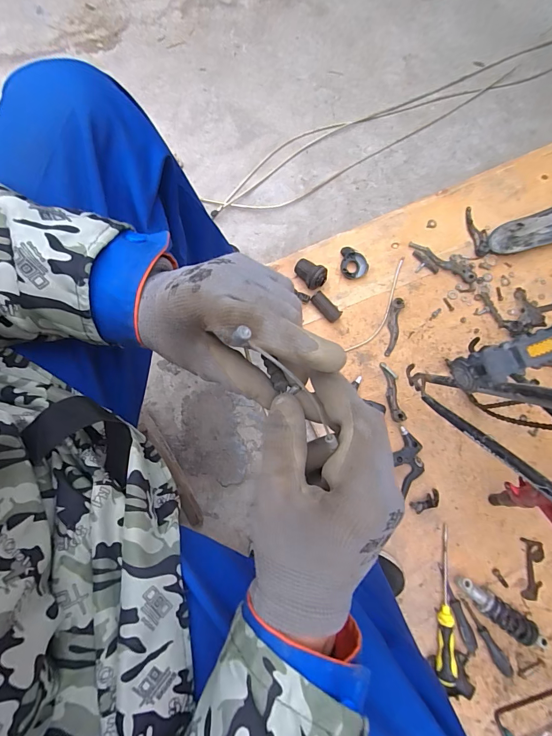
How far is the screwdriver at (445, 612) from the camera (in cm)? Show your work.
Opposite edges: (443, 525), (453, 687)
Physical size across the line of sight: about 28.9 cm
Apparent size = sqrt((453 - 443)^2 + (687 - 525)^2) = 162 px
Focal length: about 360 px
Depth = focal length * physical size / apparent size = 360 * 28.9 / 162 = 64.2 cm
